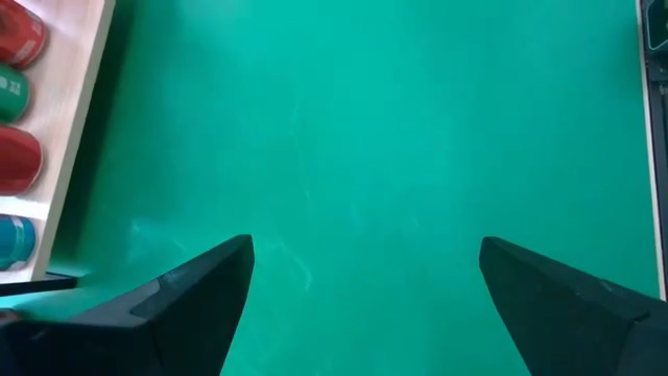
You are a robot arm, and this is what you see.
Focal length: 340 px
Question: From the camera's view, which way would the green can seen at <19, 102> have to be slid to move it away from the gripper, left or right?
A: right
B: left
Answer: B

Question: Viewing this photo on a small screen that starts at the top and scrolls down, which of the green can seen at <19, 102> or the red can seen at <24, 32> comes into view last?
A: the green can
B: the red can
Answer: A

Question: Would turning the camera left swing it away from or toward the red can seen at <24, 32>?
A: toward
B: away from
Answer: A

Question: After rotating the image 180 degrees, would the blue can seen at <17, 228> be shown higher than the green can seen at <19, 102>?
A: yes
B: no
Answer: A

